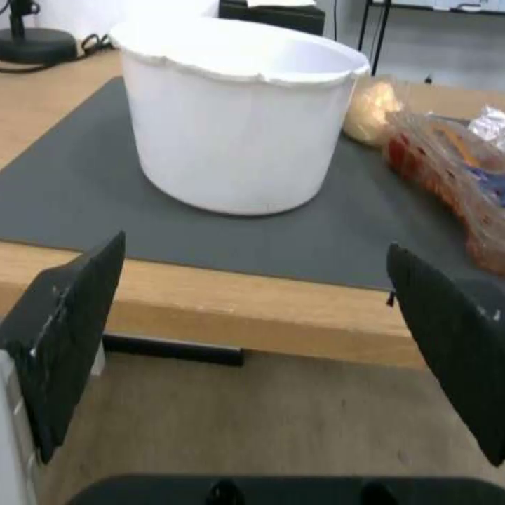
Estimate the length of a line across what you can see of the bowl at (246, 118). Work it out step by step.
Physical size ≈ 18.1 cm
Endpoints: (125, 88), (337, 142)
Size in the image = √((337 − 125)² + (142 − 88)²) = 219 px
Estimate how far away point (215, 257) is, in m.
0.254
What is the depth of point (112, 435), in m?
1.005
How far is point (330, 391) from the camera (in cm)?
117.1
